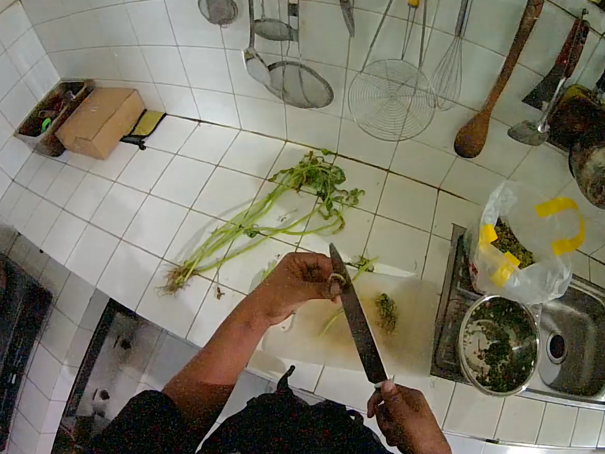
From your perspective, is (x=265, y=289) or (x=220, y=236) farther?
(x=220, y=236)

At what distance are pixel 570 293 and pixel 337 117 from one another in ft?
3.20

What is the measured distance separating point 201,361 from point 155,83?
2.916ft

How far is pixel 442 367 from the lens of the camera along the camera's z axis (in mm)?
622

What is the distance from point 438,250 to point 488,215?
24.4 centimetres

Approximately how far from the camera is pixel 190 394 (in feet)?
1.29

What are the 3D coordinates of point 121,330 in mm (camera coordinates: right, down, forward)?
(-866, 490, 1288)

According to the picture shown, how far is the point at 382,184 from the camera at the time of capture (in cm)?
85.4

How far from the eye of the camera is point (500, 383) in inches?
23.23

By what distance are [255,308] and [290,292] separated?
0.168ft

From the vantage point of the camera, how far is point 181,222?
796 mm

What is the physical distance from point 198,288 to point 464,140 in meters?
0.71

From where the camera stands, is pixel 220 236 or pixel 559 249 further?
pixel 220 236

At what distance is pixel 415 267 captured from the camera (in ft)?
2.41

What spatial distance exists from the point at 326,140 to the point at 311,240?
0.30 metres

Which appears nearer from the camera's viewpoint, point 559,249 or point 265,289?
point 265,289

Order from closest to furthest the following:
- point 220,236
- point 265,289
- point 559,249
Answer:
point 265,289 < point 559,249 < point 220,236

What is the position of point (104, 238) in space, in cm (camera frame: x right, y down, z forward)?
(-55.7, 2.9, 77.6)

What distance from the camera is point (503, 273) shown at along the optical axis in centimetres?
51.0

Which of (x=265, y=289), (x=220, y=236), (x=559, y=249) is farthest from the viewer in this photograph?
(x=220, y=236)

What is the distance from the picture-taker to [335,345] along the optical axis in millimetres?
654

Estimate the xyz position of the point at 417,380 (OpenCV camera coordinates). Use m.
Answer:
(0.259, 0.341, 0.621)

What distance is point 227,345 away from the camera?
0.41 meters
